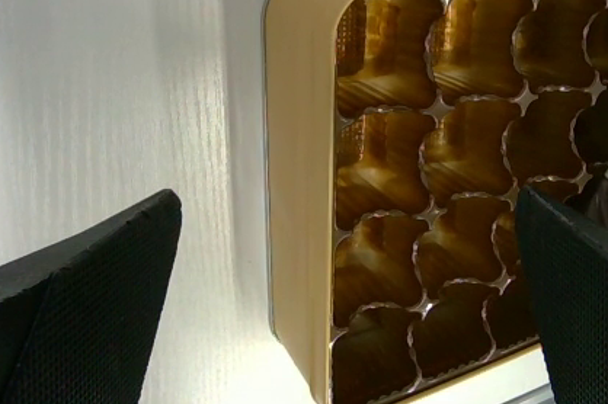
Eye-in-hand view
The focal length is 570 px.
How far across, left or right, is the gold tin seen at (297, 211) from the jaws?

0.7 inches to the left to line up with the gold tin seen at (297, 211).

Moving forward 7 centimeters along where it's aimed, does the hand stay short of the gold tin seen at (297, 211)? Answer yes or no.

No.

